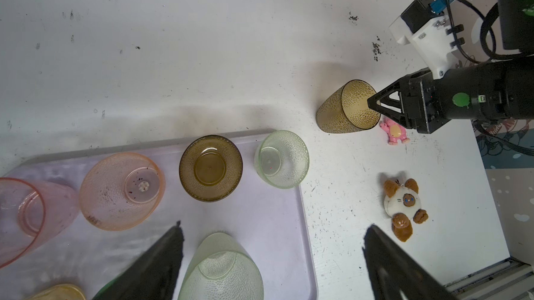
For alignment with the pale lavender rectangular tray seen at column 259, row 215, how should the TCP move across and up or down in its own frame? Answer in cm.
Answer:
left by 1.9cm / down by 18.4cm
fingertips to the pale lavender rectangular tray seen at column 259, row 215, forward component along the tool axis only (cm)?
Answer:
approximately 16.4cm
